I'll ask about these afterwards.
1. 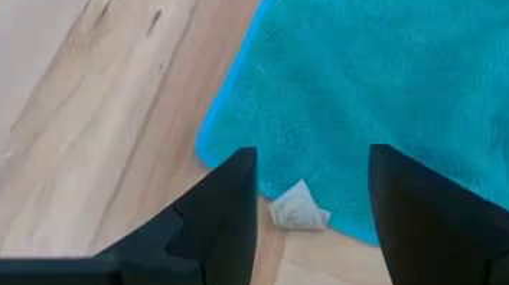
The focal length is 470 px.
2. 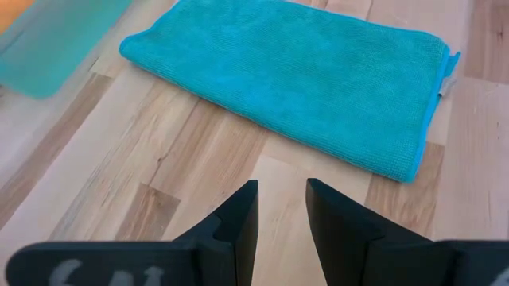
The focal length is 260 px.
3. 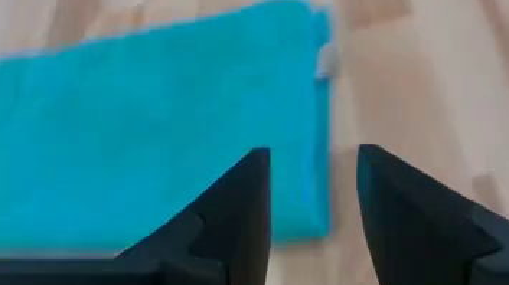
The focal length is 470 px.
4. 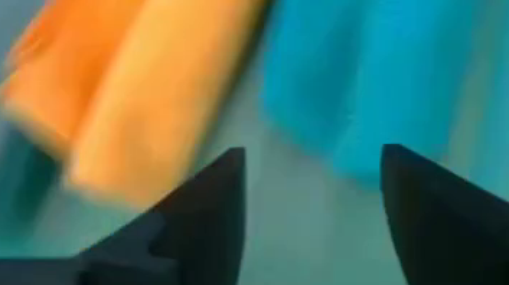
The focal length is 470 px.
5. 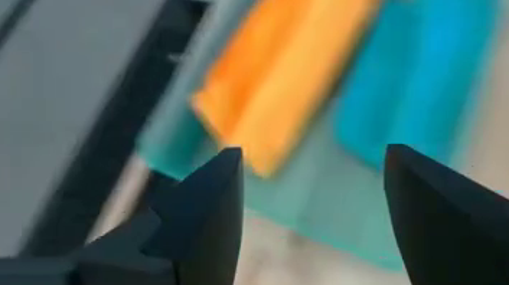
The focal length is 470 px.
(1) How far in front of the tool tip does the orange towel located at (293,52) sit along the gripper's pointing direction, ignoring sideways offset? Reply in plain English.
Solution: The orange towel located at (293,52): 0.217 m.
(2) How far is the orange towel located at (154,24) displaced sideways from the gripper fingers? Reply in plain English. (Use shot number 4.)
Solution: I'd say 0.052 m to the left.
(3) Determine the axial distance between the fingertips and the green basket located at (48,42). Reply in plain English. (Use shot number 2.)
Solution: 0.196 m more.
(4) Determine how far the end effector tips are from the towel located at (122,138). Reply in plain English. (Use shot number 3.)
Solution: The fingertips are 0.186 m from the towel located at (122,138).
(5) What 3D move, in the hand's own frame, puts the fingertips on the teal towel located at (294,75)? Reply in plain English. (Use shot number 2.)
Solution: 0.024 m to the right, 0.035 m up and 0.147 m forward to get there.
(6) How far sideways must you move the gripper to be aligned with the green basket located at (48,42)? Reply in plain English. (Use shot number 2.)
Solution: Just about 0.234 m to the left.
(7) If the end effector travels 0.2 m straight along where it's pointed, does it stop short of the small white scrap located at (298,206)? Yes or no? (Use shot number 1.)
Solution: no
